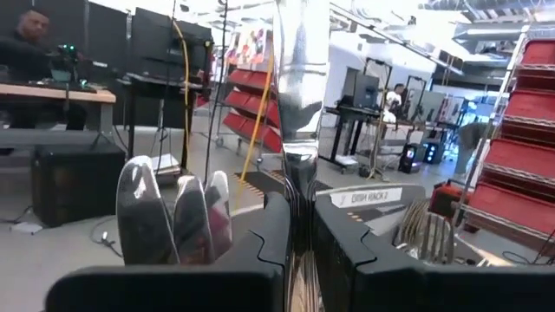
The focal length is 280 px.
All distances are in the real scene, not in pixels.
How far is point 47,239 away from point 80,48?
151.6 cm

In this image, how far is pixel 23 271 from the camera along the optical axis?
4.559 feet

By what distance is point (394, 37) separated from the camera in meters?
5.060

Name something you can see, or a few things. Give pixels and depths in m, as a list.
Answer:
- table knife (301, 113): 0.089 m

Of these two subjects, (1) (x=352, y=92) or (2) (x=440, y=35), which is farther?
(2) (x=440, y=35)

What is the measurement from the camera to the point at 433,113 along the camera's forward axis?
5.123 m

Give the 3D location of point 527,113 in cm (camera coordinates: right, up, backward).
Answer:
(170.5, 31.6, -191.3)

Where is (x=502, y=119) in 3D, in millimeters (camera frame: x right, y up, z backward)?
(1612, 289, -2013)

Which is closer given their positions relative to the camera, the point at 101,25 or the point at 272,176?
the point at 101,25

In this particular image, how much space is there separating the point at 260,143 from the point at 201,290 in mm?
3774

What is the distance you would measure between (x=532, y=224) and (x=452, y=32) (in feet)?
13.865

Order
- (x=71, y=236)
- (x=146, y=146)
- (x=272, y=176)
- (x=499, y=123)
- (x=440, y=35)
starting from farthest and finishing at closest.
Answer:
1. (x=440, y=35)
2. (x=272, y=176)
3. (x=146, y=146)
4. (x=499, y=123)
5. (x=71, y=236)

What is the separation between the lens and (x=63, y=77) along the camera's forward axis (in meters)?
2.057

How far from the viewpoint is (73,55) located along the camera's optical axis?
2109 mm

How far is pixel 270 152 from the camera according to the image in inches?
149.64

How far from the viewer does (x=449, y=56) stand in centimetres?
516.1

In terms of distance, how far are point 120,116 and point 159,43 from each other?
72.8 cm

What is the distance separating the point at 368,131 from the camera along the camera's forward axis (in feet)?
15.397
